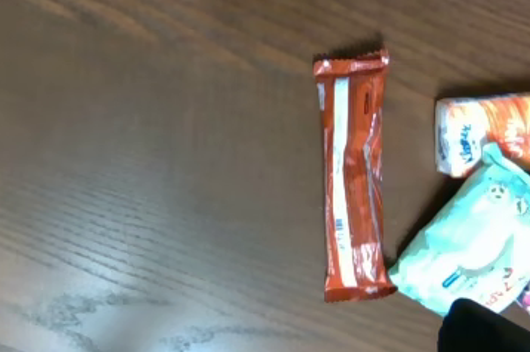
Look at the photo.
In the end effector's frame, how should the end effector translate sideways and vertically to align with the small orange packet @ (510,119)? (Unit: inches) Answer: right: 8.1 in / down: 1.9 in
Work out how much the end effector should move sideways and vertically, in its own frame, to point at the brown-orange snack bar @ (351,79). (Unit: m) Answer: right: 0.100 m / down: 0.028 m
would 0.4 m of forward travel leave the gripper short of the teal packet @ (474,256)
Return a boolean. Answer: false
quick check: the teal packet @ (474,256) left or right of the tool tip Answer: right
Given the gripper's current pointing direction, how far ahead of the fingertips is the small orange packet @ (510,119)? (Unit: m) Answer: approximately 0.233 m
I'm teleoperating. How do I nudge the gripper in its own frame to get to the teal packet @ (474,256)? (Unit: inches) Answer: right: 7.2 in / down: 5.3 in / forward: 7.6 in
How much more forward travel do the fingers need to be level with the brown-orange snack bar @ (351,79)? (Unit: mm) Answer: approximately 255 mm
